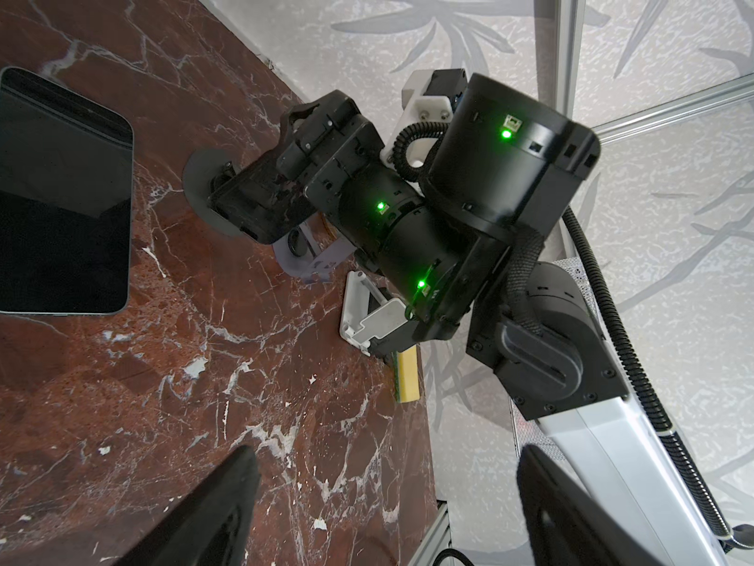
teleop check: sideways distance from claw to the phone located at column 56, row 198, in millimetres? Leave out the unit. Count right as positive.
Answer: -220
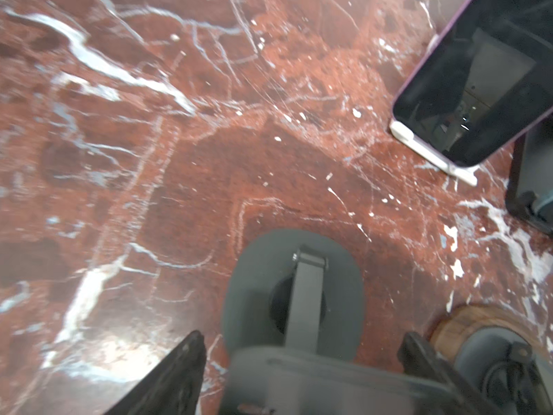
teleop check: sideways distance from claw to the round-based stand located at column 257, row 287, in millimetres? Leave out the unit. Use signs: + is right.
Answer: -22
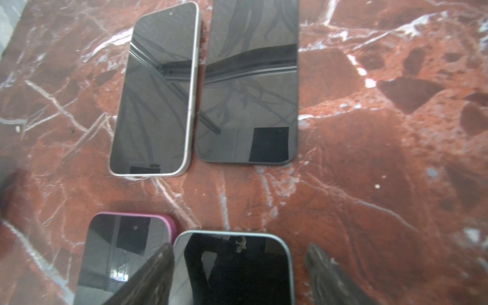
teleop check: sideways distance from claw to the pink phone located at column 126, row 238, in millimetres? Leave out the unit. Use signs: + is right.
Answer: -75
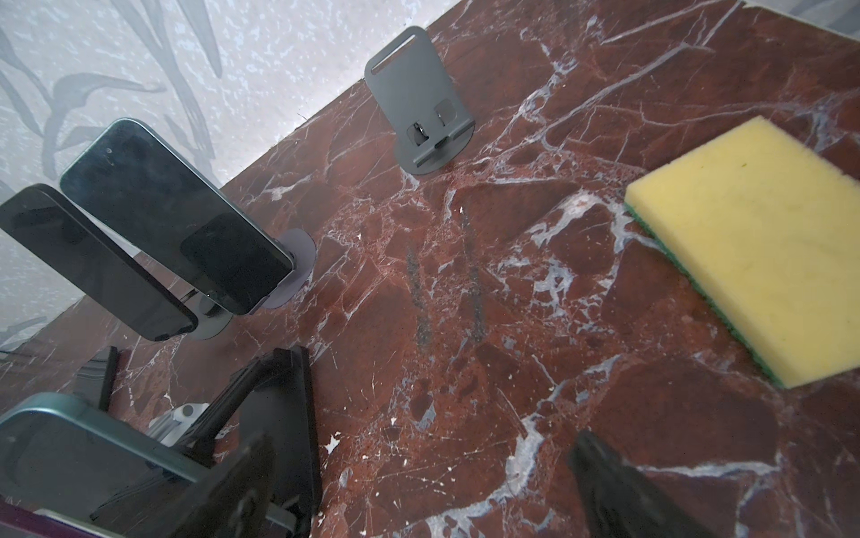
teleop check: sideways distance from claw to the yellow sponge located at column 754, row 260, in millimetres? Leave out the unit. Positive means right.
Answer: +160
